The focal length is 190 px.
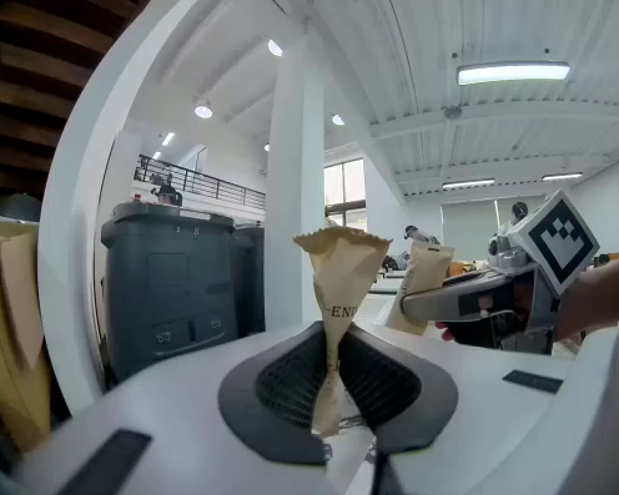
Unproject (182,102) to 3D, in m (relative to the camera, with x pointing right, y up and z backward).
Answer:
(-3.410, 3.629, -3.652)

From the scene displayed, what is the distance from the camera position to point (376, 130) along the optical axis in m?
2.133

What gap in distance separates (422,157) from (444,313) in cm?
381.3

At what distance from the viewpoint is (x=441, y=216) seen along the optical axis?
466.2cm

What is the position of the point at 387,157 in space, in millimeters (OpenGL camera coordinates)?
(1385, 1613, -2968)

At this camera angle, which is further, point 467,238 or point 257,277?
point 467,238

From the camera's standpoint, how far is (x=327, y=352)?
10.2 centimetres

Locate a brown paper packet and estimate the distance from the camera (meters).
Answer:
(342, 271), 0.089 meters

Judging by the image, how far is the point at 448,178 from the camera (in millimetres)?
3247

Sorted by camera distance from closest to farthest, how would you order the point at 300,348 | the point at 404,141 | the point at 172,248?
the point at 300,348 → the point at 172,248 → the point at 404,141

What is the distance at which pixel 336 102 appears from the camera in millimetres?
1531

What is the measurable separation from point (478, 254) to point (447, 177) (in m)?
2.828

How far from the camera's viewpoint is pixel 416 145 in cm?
253.4

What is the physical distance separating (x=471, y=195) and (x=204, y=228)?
251.82 inches

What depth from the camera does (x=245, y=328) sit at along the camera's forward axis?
118.9 cm

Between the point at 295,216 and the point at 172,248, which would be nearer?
the point at 172,248

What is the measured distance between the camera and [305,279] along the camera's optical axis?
812 millimetres

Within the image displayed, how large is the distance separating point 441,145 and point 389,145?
900 millimetres
